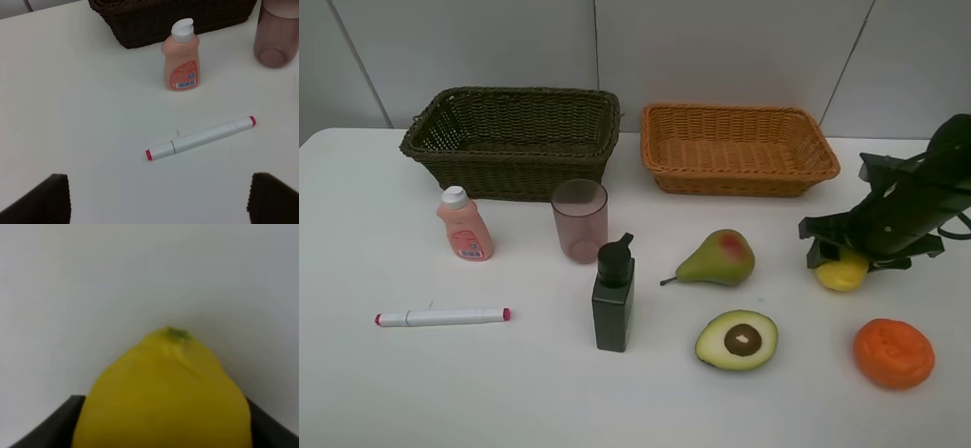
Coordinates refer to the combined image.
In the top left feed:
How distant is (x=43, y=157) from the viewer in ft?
1.310

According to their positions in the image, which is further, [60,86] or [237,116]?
[60,86]

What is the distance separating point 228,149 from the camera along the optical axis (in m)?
0.382

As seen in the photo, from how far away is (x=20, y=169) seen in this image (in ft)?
1.286

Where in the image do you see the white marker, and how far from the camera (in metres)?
(201, 138), 0.384 metres

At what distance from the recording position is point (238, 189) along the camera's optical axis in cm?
35.1

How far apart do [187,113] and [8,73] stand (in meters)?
0.319

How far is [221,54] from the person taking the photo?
0.485 metres

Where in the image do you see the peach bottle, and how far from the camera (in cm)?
[181,61], 39.5 cm

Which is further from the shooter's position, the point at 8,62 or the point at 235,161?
the point at 8,62

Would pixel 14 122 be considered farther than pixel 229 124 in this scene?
Yes

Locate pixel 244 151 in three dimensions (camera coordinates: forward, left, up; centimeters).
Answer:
(37.9, -12.7, -5.4)

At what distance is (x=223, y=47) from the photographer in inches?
19.46

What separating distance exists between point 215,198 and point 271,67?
235mm

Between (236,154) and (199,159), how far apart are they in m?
0.050

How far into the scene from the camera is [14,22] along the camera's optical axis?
582 mm

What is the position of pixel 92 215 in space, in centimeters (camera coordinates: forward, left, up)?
(34.8, 6.8, -12.7)

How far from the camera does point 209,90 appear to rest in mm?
443

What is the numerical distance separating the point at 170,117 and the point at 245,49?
187 millimetres
